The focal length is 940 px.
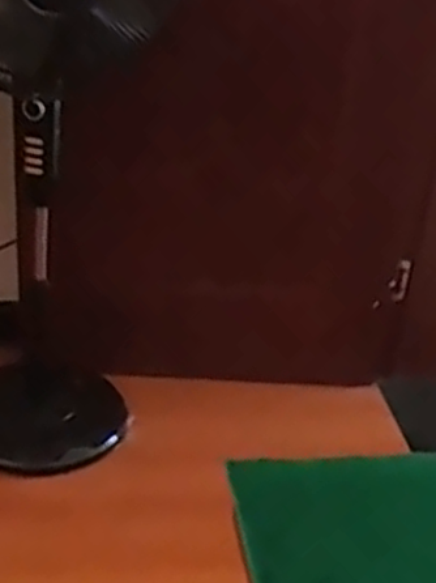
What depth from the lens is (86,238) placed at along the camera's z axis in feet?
5.90

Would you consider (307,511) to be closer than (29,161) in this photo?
Yes

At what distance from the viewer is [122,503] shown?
170.9 centimetres

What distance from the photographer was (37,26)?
137.1cm

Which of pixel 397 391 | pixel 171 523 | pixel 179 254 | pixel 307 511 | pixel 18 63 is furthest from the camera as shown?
pixel 397 391

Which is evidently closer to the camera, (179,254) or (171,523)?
(171,523)

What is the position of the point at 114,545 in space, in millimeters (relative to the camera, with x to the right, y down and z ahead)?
(-182, 446, 1627)

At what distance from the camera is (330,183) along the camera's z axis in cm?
186.8

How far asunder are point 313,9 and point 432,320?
709 mm

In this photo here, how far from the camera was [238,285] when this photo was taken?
1921 millimetres

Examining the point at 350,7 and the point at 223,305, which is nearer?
the point at 350,7

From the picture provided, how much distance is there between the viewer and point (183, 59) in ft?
5.34

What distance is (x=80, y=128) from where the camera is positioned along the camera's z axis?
1606 millimetres

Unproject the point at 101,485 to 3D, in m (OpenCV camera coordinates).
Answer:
(-0.219, 0.363, 1.741)

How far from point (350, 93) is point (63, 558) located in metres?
1.00

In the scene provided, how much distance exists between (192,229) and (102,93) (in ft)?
1.25

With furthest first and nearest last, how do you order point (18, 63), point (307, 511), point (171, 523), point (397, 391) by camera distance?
point (397, 391) > point (171, 523) > point (18, 63) > point (307, 511)

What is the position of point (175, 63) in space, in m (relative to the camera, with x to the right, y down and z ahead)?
(-0.072, -0.384, 1.620)

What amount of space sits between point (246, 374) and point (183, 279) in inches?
10.22

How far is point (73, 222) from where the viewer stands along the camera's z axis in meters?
1.75

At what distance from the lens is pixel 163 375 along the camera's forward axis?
196.1 centimetres

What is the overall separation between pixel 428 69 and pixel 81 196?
0.69 m

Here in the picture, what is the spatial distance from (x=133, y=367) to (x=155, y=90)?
0.61 meters
